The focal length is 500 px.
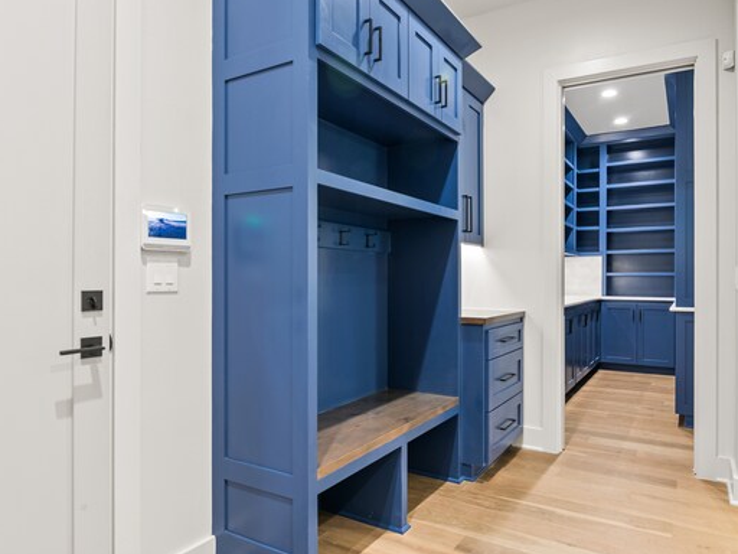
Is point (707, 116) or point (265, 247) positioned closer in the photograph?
point (265, 247)

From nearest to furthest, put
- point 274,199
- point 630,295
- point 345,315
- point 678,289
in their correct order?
point 274,199 < point 345,315 < point 678,289 < point 630,295

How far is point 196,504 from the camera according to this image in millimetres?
1896

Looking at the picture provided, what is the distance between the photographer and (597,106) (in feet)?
17.9

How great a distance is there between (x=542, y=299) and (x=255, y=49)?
2.36m

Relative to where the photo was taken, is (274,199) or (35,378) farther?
(274,199)

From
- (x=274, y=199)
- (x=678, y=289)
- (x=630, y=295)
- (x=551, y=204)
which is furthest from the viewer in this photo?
(x=630, y=295)

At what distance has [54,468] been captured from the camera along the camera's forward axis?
1522 mm

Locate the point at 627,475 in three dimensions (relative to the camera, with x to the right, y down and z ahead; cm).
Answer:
(150, 114, 285)

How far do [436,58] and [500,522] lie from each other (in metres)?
2.29

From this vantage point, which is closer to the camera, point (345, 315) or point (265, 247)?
point (265, 247)

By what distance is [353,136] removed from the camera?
265 centimetres

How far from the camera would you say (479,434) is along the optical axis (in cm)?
278

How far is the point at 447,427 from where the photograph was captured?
281 cm

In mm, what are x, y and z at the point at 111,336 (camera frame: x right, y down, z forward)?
(-828, 192, 1637)

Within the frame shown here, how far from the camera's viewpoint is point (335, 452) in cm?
191

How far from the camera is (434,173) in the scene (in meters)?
2.82

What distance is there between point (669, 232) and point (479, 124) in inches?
170

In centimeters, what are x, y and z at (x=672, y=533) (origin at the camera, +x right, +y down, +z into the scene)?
(136, 114, 220)

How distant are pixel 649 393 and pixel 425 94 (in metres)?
4.12

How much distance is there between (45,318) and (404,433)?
1.46 m

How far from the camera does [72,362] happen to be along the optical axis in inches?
61.3

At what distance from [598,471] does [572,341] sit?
2061 mm
